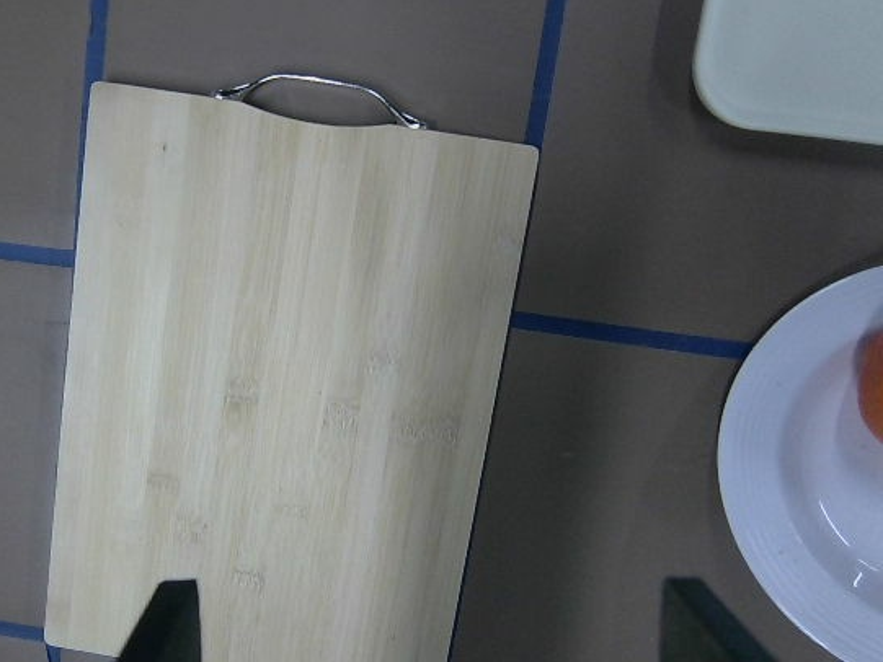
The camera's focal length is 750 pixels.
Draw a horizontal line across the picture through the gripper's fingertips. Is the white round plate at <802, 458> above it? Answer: Yes.
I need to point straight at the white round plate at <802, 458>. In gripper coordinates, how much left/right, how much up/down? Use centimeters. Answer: Right 22.8 cm and down 4.2 cm.
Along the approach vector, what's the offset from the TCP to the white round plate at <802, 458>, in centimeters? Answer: ~25.1 cm.
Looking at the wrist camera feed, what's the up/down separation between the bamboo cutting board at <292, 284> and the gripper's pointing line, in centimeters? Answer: Up 5.4 cm.
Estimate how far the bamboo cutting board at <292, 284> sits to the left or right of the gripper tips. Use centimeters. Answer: Left 5.2 cm.
